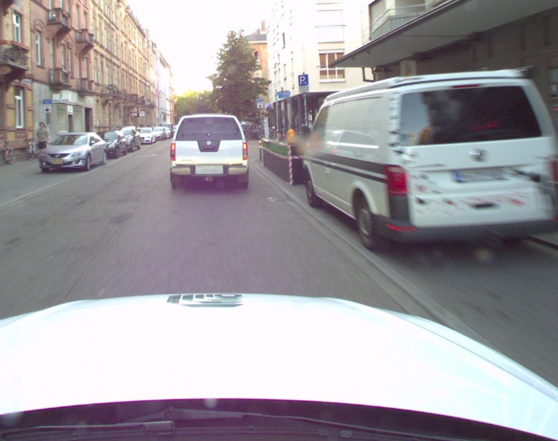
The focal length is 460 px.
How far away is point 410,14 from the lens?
1349cm

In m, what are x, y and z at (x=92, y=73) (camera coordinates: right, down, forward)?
(-15.24, -11.60, 33.96)

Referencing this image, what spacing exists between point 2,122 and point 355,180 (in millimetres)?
18935

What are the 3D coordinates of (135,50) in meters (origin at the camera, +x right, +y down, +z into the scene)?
(-19.54, -22.44, 57.25)

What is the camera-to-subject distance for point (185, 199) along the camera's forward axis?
933cm

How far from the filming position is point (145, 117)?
220 ft

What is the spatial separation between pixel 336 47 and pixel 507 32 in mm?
21768

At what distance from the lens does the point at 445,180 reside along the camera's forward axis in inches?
200

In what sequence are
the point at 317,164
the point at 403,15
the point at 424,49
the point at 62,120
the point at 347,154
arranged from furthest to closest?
1. the point at 62,120
2. the point at 424,49
3. the point at 403,15
4. the point at 317,164
5. the point at 347,154

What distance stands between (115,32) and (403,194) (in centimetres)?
4646

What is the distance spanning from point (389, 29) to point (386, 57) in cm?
278

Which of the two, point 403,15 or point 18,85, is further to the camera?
point 18,85

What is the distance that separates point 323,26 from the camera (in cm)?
3116

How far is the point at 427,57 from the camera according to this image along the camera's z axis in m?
15.0

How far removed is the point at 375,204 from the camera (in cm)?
549

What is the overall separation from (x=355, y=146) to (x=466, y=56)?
29.3 ft

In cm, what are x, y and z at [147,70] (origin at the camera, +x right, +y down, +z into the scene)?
(-2197, -2427, 7094)

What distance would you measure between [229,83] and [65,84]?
26.9 metres

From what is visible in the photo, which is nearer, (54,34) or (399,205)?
(399,205)

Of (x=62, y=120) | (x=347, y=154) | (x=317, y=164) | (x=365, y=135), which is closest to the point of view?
(x=365, y=135)

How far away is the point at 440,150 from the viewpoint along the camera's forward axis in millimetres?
5013

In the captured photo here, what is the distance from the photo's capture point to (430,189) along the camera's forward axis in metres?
5.08
